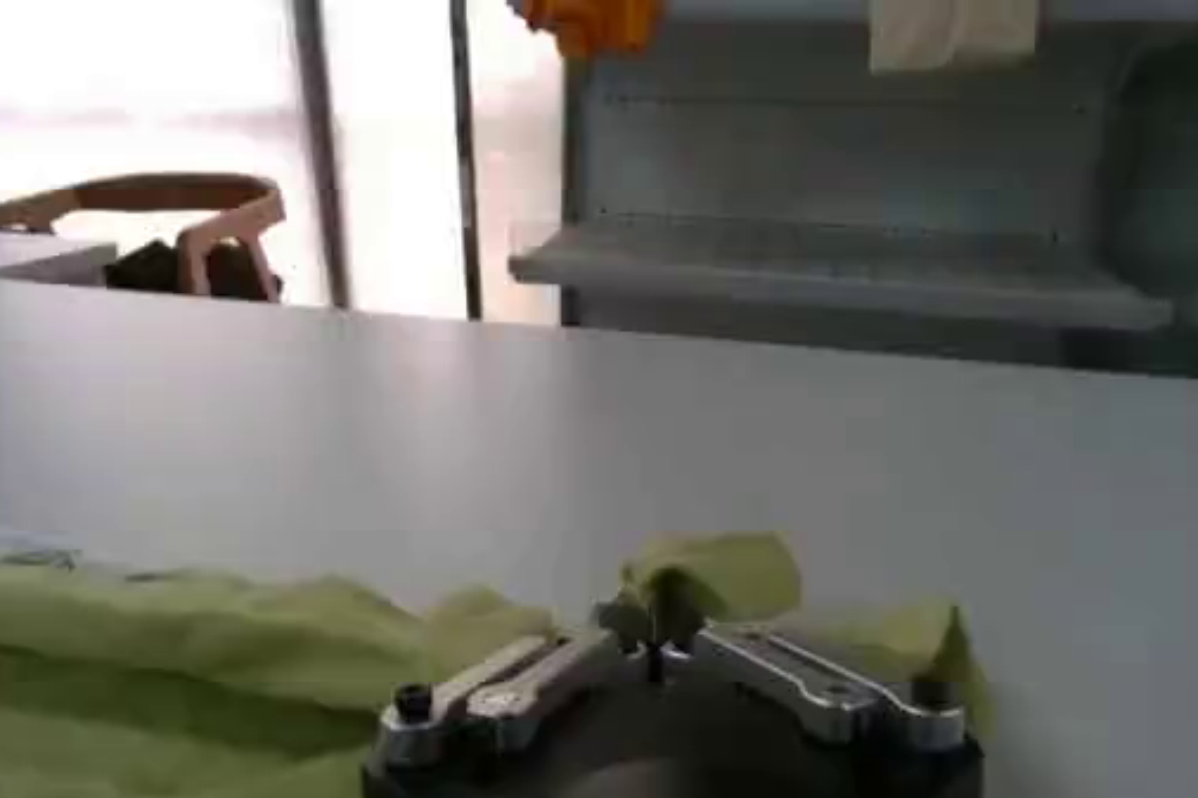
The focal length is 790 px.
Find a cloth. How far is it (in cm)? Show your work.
Pixel: (952, 43)
Edge pixels: (872, 36), (1035, 36)
Size in the image = 1035 - 872 = 163 px
True size ≈ 18.9 cm
Depth = focal length * true size / size in the image = 790 * 18.9 / 163 = 91.6 cm
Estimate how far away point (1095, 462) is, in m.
0.421
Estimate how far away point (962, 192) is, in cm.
134.3
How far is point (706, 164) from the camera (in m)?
1.421
